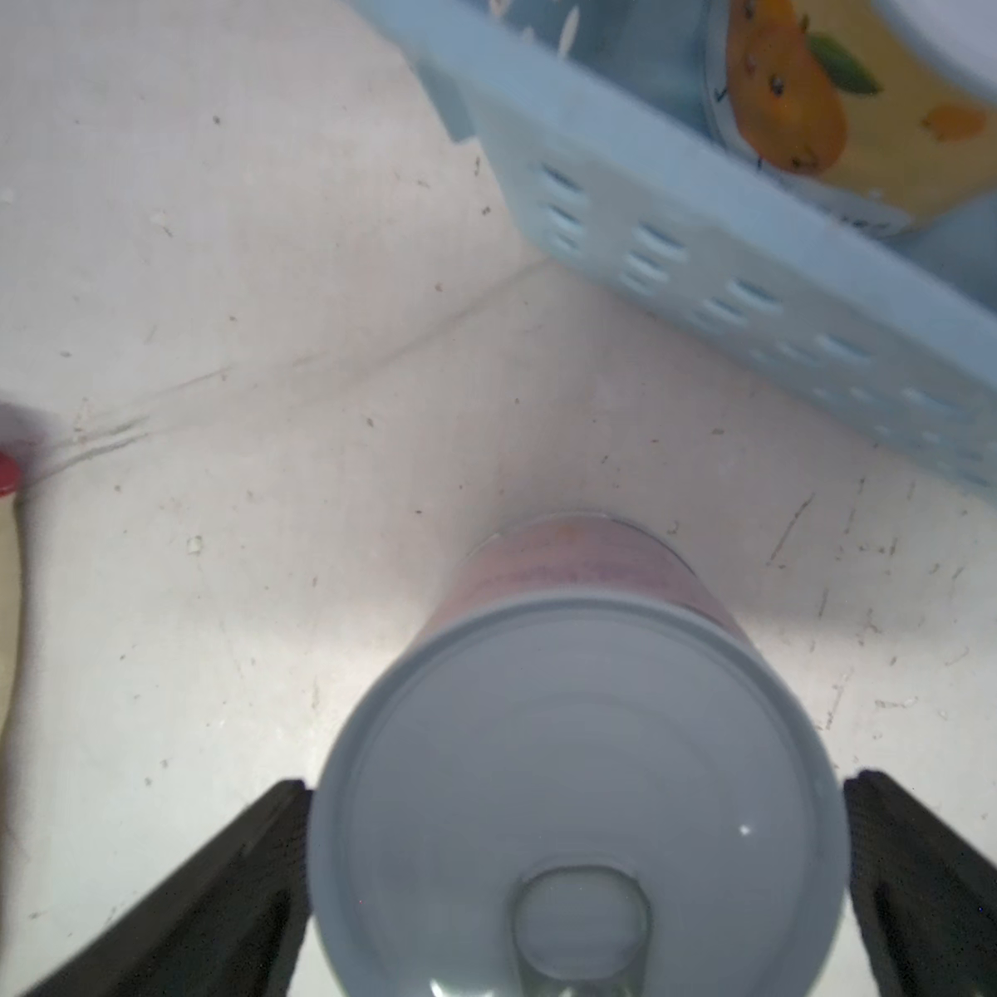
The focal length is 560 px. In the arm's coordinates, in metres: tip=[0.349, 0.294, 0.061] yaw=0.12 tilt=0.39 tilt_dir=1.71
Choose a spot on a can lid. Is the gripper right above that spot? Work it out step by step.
Can lid: at (577, 822)
Spot straight below the gripper: (579, 807)
Offset right in the image ≈ -0.001 m
Offset up in the image ≈ 0.008 m (measured parallel to the ground, though from here the point appears below the landing spot)
Image right, in the arm's axes = (cos(yaw), sin(yaw)) = (cos(0.12), sin(0.12)) = (0.993, 0.120)
Image up, in the arm's axes = (-sin(yaw), cos(yaw)) = (-0.120, 0.993)
Move = offset right × image right + offset up × image up = -0.001 × (0.993, 0.120) + 0.008 × (-0.120, 0.993) = (-0.002, 0.008) m
Goal = tip + move = (0.349, 0.294) + (-0.002, 0.008) = (0.347, 0.302) m
Length of the move = √((-0.002)² + 0.008²) = 0.008 m
Lined up (within 0.02 m)? 0.008 < 0.02, so yes
